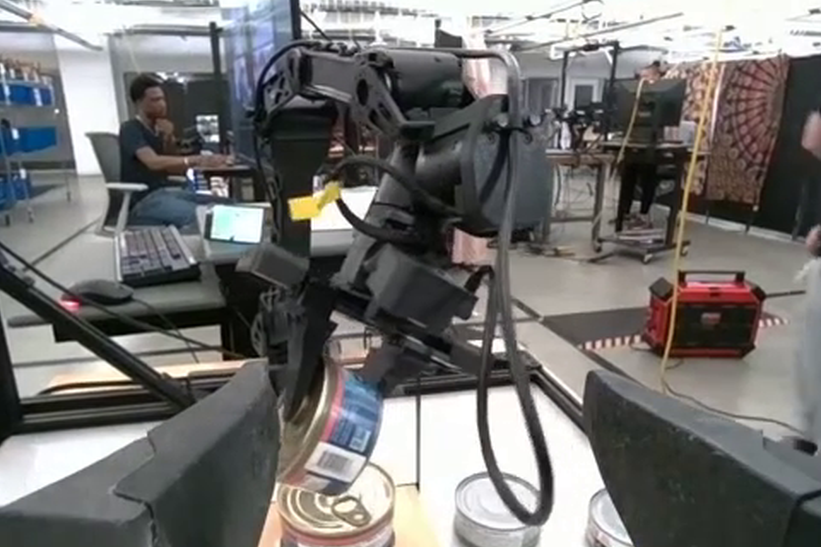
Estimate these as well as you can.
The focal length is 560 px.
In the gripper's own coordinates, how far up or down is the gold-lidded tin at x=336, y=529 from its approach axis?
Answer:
Go 0.217m down.
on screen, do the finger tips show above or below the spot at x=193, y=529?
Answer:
The finger tips appear above the spot at x=193, y=529 in the picture.
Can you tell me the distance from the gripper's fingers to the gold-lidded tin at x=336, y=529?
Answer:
My estimate: 0.292m.
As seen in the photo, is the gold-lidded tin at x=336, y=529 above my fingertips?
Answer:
No.
